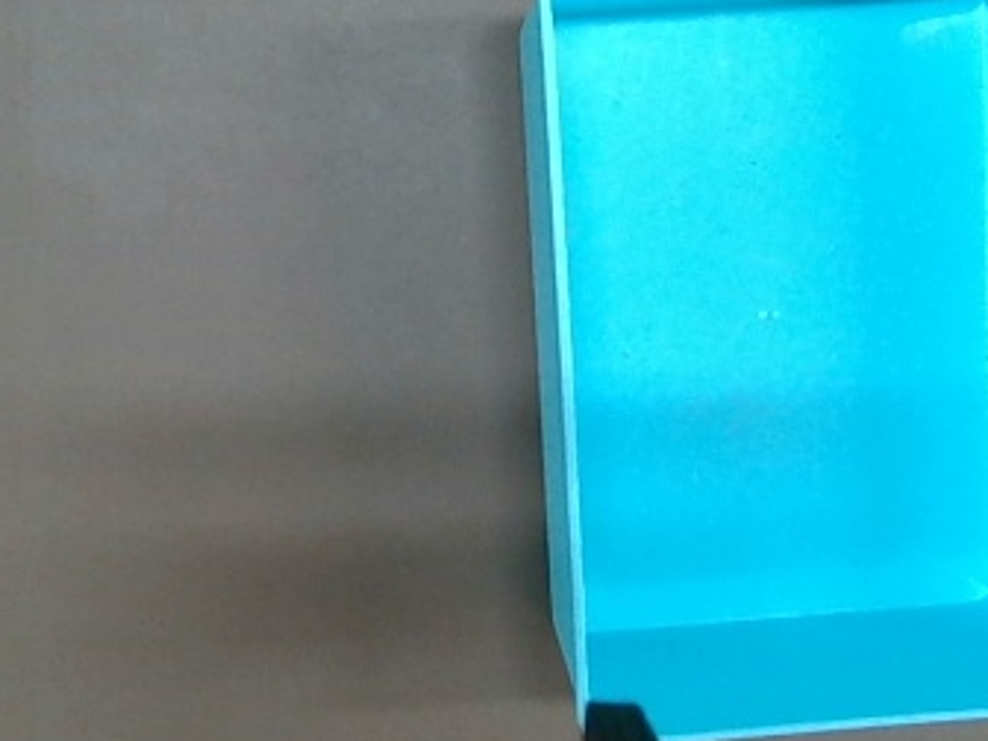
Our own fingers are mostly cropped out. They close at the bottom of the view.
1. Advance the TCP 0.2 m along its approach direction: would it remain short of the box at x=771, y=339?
yes
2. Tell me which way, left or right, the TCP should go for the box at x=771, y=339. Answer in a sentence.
With the gripper as reference, the box at x=771, y=339 sits to the right.
